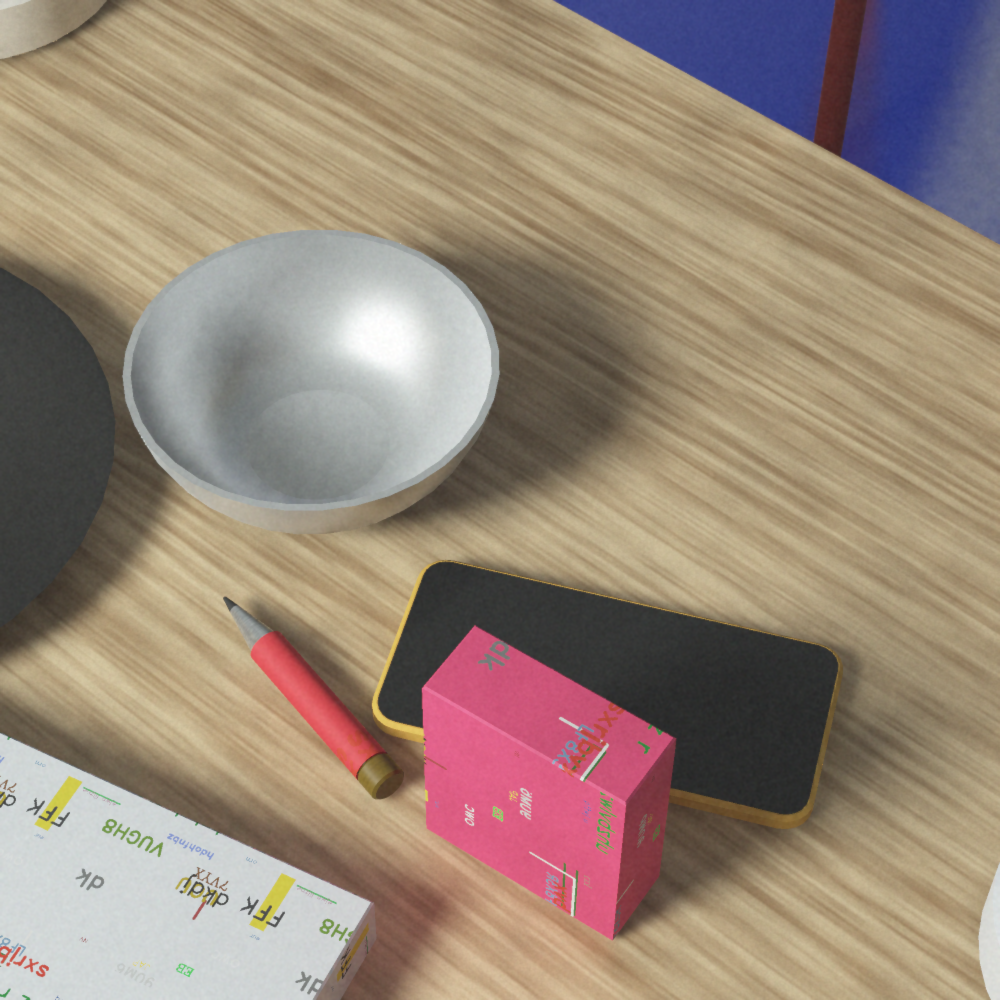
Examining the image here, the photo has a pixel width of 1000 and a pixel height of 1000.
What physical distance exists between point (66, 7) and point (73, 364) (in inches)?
8.56

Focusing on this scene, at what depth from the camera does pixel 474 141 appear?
3.388 ft

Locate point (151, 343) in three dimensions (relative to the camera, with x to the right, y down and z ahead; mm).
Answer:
(-134, -60, 900)

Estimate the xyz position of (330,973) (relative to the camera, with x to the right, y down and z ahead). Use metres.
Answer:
(-0.054, 0.152, 0.753)

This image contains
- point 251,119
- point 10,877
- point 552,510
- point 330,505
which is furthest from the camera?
point 251,119

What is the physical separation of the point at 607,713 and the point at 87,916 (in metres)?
0.18

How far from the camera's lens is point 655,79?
105.9 cm

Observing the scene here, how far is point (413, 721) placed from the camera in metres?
0.83

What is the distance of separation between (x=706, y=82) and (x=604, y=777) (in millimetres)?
1677

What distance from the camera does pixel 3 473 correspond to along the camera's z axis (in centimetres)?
90.6

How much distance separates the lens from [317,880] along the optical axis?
774 mm

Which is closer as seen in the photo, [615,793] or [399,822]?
[615,793]

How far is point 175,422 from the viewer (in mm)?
904

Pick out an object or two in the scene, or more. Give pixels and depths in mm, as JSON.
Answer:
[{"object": "marker", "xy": [319, 706], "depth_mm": 831}, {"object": "bowl", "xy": [311, 379], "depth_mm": 939}]

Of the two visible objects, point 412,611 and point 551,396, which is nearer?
point 412,611

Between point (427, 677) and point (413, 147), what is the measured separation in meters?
0.29

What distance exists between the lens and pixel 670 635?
0.86m

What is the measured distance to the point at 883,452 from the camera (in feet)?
3.03
